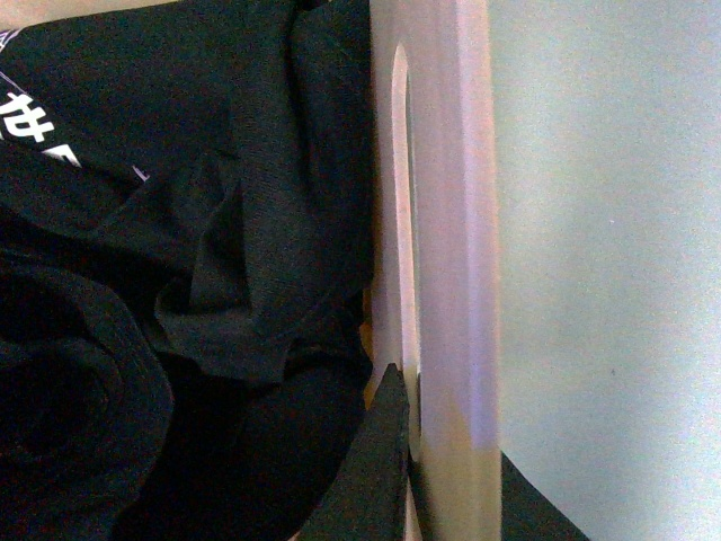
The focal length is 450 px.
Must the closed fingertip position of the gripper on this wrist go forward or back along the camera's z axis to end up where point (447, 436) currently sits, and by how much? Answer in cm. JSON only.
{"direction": "back", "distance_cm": 3.3}

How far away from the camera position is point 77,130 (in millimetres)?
229

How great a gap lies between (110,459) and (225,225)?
4.20 inches

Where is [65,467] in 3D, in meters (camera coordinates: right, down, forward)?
(-0.122, 0.079, 0.183)

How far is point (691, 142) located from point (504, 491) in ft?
1.01

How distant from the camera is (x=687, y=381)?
284mm

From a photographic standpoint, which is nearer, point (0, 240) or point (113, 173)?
point (0, 240)

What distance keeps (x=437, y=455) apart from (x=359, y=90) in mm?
97

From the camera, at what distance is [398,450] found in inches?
2.81

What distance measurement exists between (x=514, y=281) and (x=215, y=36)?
21.1 centimetres

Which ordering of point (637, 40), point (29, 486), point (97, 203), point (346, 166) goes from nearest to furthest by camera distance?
point (346, 166), point (29, 486), point (97, 203), point (637, 40)

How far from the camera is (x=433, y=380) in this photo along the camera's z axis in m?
0.08

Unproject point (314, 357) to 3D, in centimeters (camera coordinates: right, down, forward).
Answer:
(-2.1, 3.7, 20.3)

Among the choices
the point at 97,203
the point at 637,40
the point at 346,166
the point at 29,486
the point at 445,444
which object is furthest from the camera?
the point at 637,40

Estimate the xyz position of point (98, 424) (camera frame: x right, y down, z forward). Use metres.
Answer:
(-0.117, 0.066, 0.198)

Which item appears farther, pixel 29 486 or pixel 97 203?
pixel 97 203

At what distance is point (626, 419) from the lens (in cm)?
28.4

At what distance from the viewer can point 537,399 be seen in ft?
0.93

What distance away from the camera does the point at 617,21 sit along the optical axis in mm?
277

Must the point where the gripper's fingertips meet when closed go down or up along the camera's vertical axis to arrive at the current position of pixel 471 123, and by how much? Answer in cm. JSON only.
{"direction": "up", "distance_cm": 4.1}

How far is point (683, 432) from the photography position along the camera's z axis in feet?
0.94

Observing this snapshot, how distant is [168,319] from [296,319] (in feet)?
0.23

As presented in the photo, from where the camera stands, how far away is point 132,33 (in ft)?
0.59

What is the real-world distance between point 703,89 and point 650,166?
58mm

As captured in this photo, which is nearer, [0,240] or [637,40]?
[0,240]

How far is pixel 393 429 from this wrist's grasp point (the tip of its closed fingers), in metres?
0.03

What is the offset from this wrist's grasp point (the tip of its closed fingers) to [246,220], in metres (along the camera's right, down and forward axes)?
(-0.040, -0.038, 0.027)
